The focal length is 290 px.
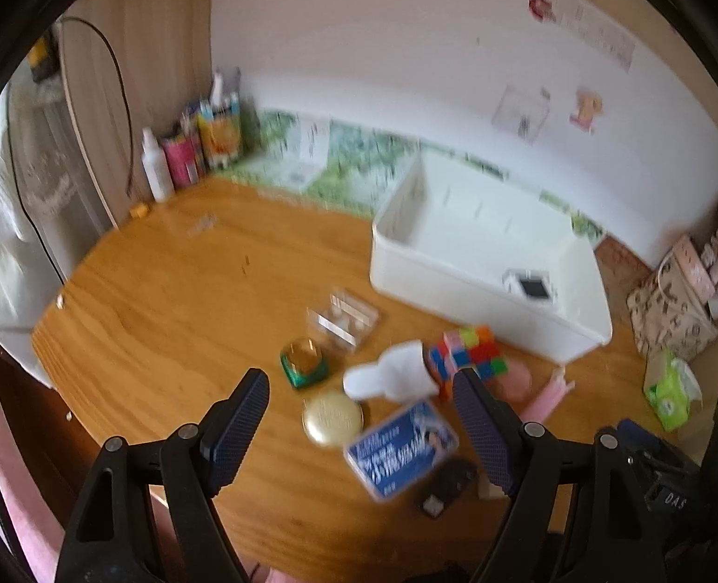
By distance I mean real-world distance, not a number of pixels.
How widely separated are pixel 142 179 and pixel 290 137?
0.926ft

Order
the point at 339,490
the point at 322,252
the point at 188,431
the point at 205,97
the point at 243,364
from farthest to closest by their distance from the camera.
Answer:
the point at 205,97, the point at 322,252, the point at 243,364, the point at 339,490, the point at 188,431

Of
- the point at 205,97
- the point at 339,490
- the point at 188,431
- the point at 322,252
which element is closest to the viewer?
the point at 188,431

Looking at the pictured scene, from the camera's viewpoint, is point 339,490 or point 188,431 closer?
point 188,431

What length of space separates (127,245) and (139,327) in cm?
16.4

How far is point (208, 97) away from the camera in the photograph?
0.402m

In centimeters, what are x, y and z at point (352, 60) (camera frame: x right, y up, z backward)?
(-0.9, 34.6, -32.5)

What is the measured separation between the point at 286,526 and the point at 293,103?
0.577 metres

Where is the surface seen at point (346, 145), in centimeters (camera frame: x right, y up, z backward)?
(-2.1, 25.0, -44.3)

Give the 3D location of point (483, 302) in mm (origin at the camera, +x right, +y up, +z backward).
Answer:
(128, -11, -273)

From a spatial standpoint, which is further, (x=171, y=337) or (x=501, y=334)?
(x=501, y=334)

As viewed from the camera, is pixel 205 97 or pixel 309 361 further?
pixel 205 97

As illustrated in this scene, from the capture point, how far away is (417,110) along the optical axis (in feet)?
1.181

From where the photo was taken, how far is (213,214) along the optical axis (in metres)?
0.386

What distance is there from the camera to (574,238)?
0.381 meters

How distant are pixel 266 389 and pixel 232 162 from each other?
506 mm

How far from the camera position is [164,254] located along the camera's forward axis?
1.085 ft

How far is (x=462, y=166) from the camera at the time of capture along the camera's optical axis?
1.302 feet

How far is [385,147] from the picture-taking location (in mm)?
422

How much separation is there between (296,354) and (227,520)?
172 mm

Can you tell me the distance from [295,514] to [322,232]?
1.107ft

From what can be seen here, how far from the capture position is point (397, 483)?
0.613 ft

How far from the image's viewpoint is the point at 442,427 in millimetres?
218
